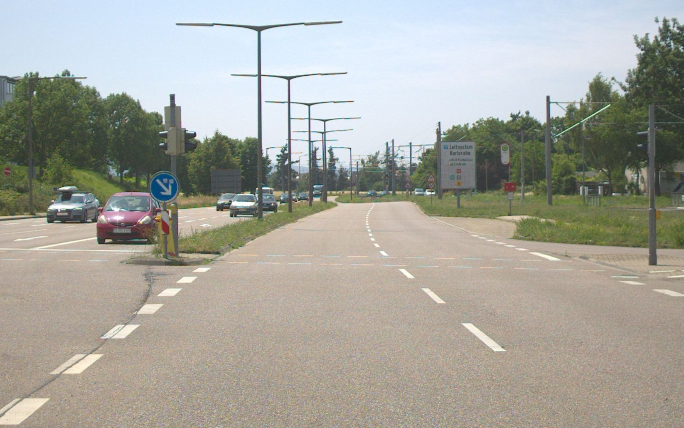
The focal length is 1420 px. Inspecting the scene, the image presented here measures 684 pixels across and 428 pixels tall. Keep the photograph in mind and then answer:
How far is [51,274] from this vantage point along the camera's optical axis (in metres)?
25.9

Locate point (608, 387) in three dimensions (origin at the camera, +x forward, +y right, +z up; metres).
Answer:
(11.33, 2.12, -1.37)

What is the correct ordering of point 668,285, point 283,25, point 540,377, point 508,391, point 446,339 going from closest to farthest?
point 508,391, point 540,377, point 446,339, point 668,285, point 283,25

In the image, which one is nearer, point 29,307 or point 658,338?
point 658,338

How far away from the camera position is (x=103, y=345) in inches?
562

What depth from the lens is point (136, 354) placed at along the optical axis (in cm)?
1352

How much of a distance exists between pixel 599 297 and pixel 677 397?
1056 centimetres

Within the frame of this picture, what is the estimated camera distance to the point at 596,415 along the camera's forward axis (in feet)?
32.4

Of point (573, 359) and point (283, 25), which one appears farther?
point (283, 25)

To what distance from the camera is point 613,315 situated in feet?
59.7

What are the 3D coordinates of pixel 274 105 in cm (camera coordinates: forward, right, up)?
(6345, -299, 478)

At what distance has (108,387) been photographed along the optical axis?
1114 centimetres

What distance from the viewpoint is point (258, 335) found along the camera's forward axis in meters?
15.3

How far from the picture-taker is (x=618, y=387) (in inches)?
446

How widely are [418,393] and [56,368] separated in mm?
3416

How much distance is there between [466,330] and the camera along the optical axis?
15901 millimetres

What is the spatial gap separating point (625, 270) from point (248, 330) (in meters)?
14.5

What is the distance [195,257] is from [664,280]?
32.4 ft

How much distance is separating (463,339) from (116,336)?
3704mm

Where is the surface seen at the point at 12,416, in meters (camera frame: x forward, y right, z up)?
(9.79, -2.26, -1.38)

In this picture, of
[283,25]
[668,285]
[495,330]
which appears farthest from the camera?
[283,25]

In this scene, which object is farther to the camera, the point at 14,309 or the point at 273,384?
the point at 14,309

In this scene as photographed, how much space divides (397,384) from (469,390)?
0.60 meters
